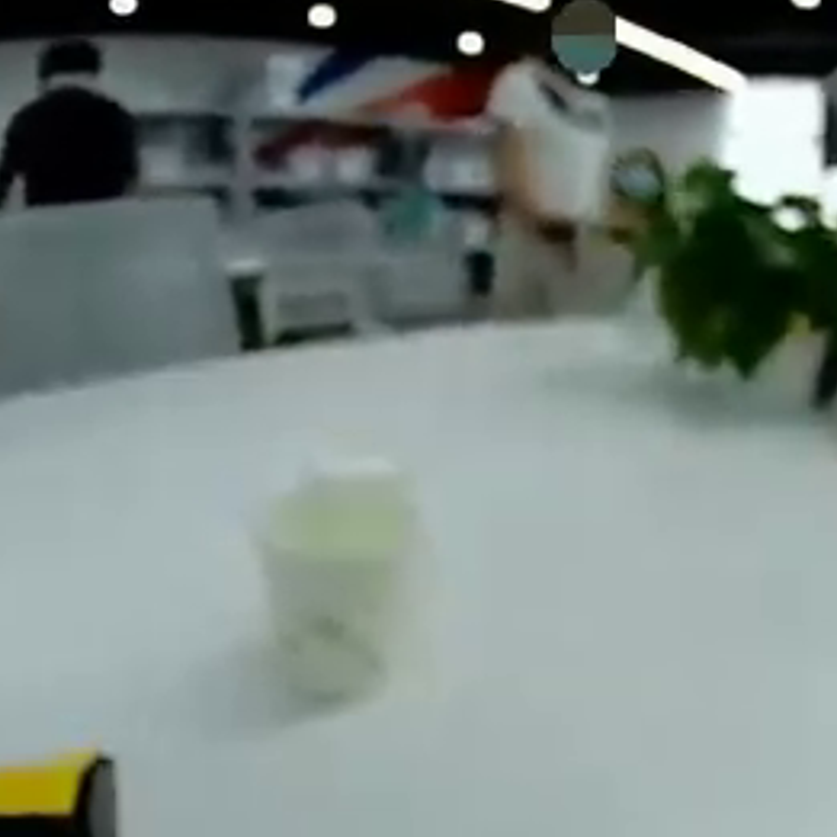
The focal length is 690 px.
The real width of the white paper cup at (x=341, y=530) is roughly 60 mm.
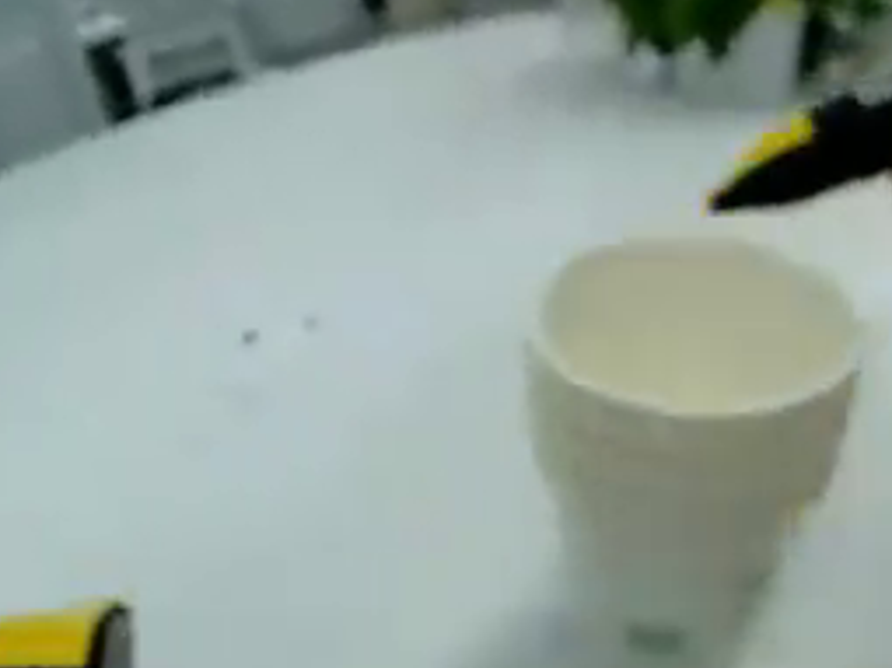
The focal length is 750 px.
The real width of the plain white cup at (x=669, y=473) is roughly 63 mm.
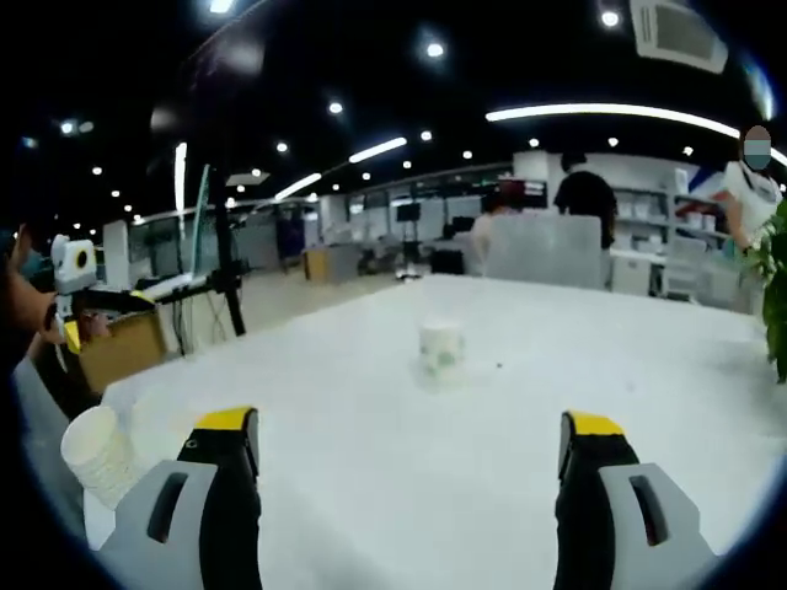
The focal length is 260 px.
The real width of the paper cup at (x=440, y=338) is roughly 53 mm.
